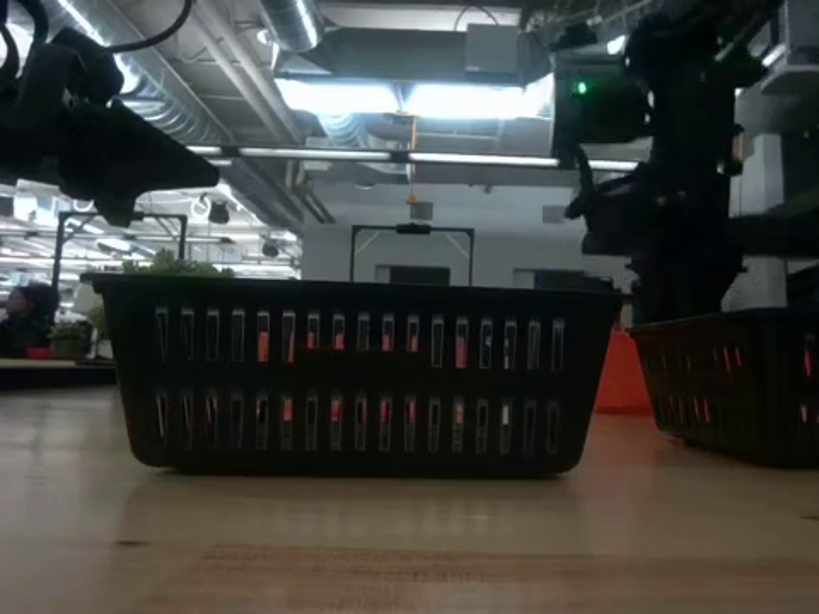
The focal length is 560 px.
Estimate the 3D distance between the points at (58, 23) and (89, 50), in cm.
2.6
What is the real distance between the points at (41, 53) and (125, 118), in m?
0.074
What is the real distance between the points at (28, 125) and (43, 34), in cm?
5.6
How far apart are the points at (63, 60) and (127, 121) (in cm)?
7.2
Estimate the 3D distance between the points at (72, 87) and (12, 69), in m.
0.090
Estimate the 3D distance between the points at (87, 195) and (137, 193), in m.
0.059
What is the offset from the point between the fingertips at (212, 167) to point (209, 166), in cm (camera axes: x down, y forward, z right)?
0.0, -0.7, 0.0
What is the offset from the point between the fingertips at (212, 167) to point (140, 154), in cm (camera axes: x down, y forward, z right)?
-0.2, -2.9, -3.8
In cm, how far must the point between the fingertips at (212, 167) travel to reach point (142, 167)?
4.9
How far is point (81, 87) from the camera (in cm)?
40.8
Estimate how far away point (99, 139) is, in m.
0.371
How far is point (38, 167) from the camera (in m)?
0.373
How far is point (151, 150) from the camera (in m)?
0.401
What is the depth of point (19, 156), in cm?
37.2
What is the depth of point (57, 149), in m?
0.337
